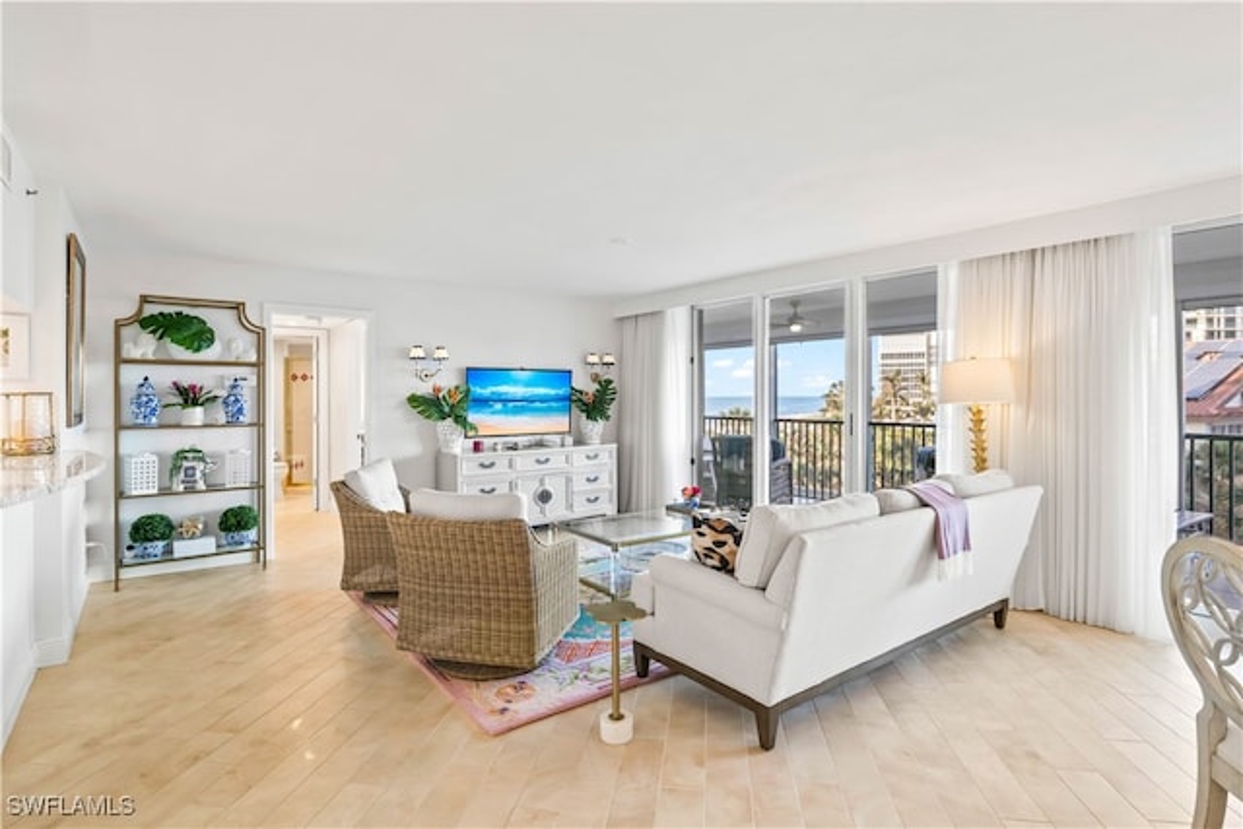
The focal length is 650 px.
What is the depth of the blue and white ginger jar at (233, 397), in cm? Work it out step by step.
Opposite edges: (235, 376), (237, 424)
Actual size ≈ 38.2 cm
Size in the image = √((237 − 235)² + (424 − 376)²) = 48 px
Distance = focal length × actual size ÷ size in the image = 650 × 38.2 ÷ 48 = 517.3 cm
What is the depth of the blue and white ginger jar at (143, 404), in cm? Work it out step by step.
Opposite edges: (145, 376), (145, 426)
Actual size ≈ 36.9 cm
Size in the image = 426 − 376 = 50 px
Distance = focal length × actual size ÷ size in the image = 650 × 36.9 ÷ 50 = 479.7 cm
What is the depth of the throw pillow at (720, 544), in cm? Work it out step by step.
Opposite edges: (717, 515), (717, 571)
Actual size ≈ 23.6 cm
Size in the image = 571 − 515 = 56 px
Distance = focal length × actual size ÷ size in the image = 650 × 23.6 ÷ 56 = 273.9 cm
